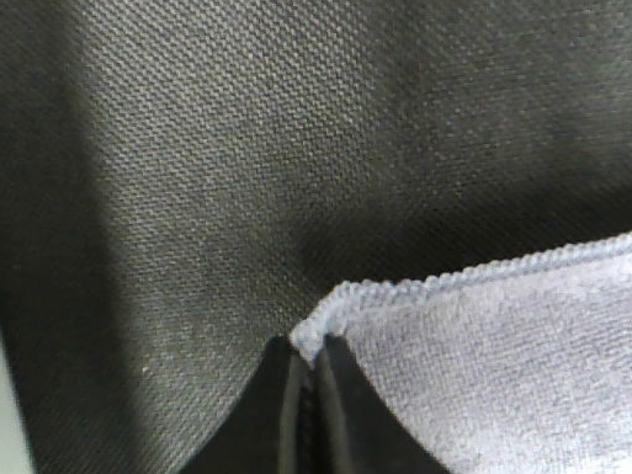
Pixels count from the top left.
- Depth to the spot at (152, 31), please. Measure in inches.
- Relative to the camera, the spot at (152, 31) sits at a depth of 6.0 in.
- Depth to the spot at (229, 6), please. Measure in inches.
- Relative to the camera, the spot at (229, 6) sits at a depth of 5.9 in.
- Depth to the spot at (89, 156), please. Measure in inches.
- Relative to the camera, the spot at (89, 156) sits at a depth of 6.3 in.
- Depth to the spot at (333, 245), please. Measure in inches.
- Relative to the camera, the spot at (333, 245) sits at a depth of 6.2 in.
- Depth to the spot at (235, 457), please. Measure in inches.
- Relative to the camera, the spot at (235, 457) sits at a depth of 3.0 in.
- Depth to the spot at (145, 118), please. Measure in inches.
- Relative to the camera, the spot at (145, 118) sits at a depth of 6.2 in.
